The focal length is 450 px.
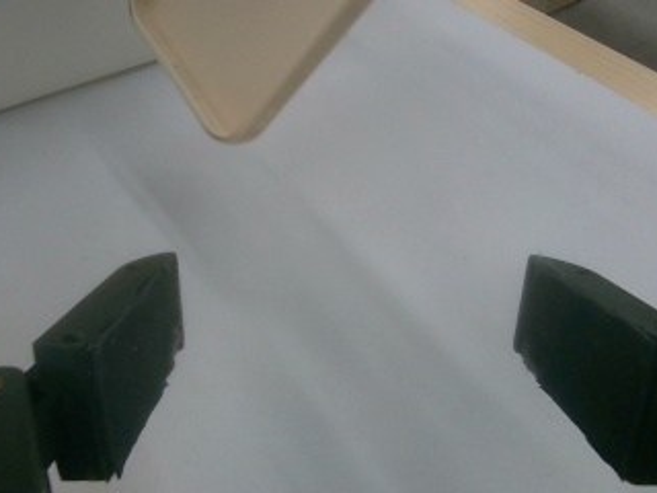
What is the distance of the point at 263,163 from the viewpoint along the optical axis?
0.861 feet

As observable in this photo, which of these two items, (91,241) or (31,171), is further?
(31,171)

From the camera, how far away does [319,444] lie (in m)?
0.18

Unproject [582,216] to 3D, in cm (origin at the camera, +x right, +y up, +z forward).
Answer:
(14.3, 1.7, 25.7)

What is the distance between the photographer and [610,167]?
0.929 feet

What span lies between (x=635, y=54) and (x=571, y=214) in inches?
70.25

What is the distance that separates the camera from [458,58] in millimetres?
341

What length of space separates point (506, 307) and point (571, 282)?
0.470 feet

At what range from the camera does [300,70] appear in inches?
5.78

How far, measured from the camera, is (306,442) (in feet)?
0.58

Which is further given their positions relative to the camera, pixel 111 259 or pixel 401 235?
pixel 401 235

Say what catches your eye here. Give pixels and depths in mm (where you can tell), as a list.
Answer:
- case (233, 62)
- tray wall (17, 52): 248 mm

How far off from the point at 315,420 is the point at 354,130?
179 millimetres

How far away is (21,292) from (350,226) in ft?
0.54

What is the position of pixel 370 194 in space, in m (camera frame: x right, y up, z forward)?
(0.024, 0.030, 0.255)

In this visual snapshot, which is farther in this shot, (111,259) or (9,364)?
(111,259)

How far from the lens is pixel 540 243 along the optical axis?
0.800ft

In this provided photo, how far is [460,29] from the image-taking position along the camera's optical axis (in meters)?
0.37
